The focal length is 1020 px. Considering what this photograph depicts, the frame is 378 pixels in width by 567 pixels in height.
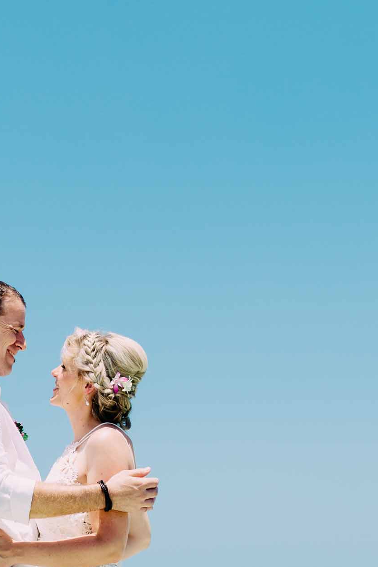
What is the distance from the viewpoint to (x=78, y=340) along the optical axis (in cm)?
437

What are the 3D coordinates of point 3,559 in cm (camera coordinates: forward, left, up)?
(400, 75, -112)

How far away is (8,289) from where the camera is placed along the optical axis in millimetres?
4444

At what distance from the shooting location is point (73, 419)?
4.41m

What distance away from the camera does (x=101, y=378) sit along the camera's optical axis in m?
4.26

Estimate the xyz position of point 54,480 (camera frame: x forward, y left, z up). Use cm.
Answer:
(429, 58, -85)

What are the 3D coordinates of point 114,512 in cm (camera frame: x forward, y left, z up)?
(402, 30, -92)

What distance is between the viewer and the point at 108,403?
4244mm

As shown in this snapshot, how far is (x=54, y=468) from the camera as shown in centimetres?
437

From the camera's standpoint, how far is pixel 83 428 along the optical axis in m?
4.35

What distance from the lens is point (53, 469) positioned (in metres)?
4.37

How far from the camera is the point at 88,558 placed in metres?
4.00
